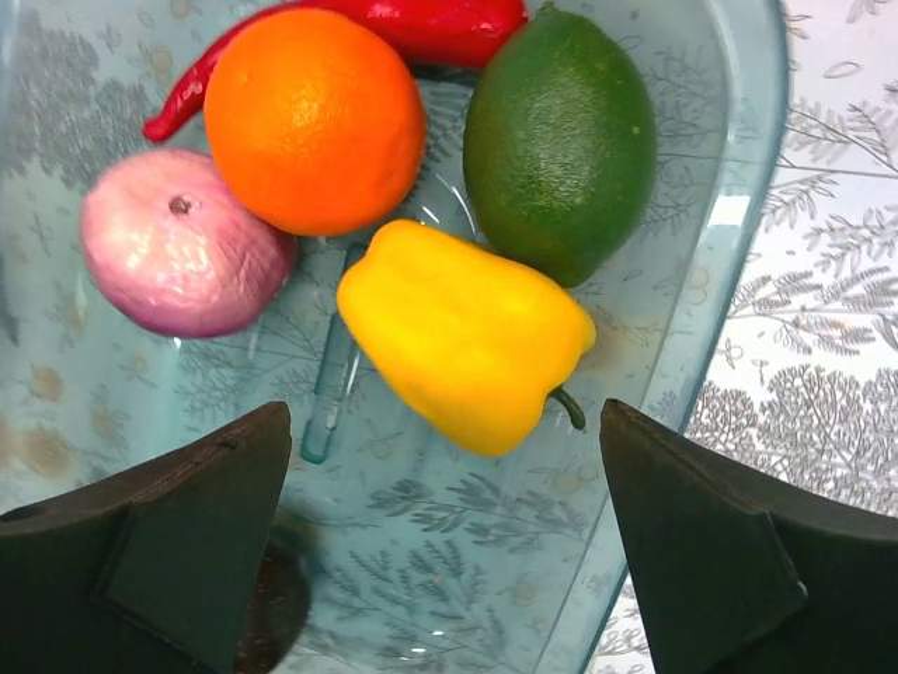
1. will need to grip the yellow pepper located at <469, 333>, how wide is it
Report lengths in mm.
60 mm
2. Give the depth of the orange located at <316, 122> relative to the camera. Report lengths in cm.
16.6 cm
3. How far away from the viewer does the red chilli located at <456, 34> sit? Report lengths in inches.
7.5 in
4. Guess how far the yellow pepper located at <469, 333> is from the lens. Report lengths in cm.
17.6 cm
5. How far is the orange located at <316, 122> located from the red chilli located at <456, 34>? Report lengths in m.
0.063 m
